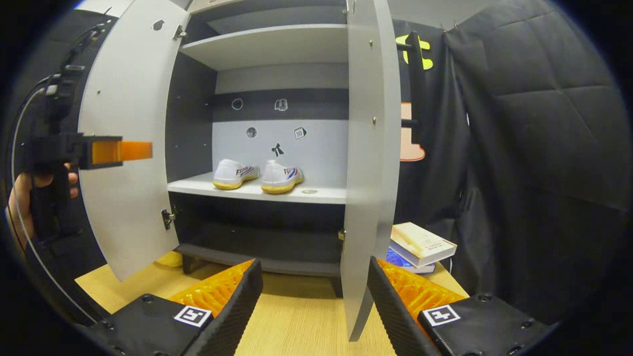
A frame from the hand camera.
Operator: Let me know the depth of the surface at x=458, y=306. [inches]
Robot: 2.4 in
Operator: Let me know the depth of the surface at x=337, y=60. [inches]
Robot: 24.0 in
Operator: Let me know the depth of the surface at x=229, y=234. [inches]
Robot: 24.1 in
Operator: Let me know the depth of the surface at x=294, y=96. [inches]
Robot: 26.1 in
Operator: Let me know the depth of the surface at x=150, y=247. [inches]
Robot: 15.1 in
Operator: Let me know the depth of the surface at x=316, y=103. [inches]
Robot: 26.1 in
